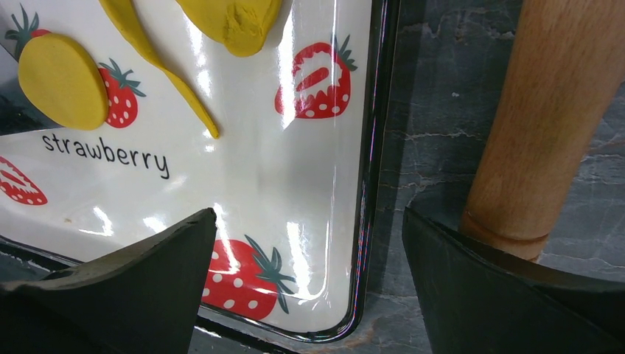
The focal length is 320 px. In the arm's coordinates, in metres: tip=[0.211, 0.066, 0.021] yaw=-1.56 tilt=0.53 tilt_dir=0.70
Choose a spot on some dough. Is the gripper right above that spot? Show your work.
Dough: at (61, 84)
Where the gripper would land: (318, 200)
Gap right in the picture ~ -0.153 m
Gap up in the picture ~ 0.049 m
Picture right, in the arm's axes = (cos(yaw), sin(yaw)) = (cos(-1.56), sin(-1.56)) = (0.011, -1.000)
Picture up, in the arm's axes = (-sin(yaw), cos(yaw)) = (1.000, 0.011)
Move = gap right * picture right + gap up * picture up = -0.153 * (0.011, -1.000) + 0.049 * (1.000, 0.011) = (0.047, 0.154) m
Target = tip + move = (0.211, 0.066) + (0.047, 0.154) = (0.258, 0.220) m
Distance to move = sqrt(0.047**2 + 0.154**2) = 0.161 m
Lined up (within 0.02 m)? 0.161 >= 0.02, so no
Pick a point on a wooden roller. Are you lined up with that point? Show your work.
Wooden roller: at (565, 75)
Where the gripper would land: (318, 200)
Gap right in the picture ~ 0.077 m
Gap up in the picture ~ 0.070 m
Picture right, in the arm's axes = (cos(yaw), sin(yaw)) = (cos(-1.56), sin(-1.56)) = (0.011, -1.000)
Picture up, in the arm's axes = (-sin(yaw), cos(yaw)) = (1.000, 0.011)
Move = gap right * picture right + gap up * picture up = 0.077 * (0.011, -1.000) + 0.070 * (1.000, 0.011) = (0.071, -0.076) m
Target = tip + move = (0.211, 0.066) + (0.071, -0.076) = (0.282, -0.010) m
Distance to move = sqrt(0.071**2 + (-0.076)**2) = 0.104 m
Lined up (within 0.02 m)? 0.104 >= 0.02, so no
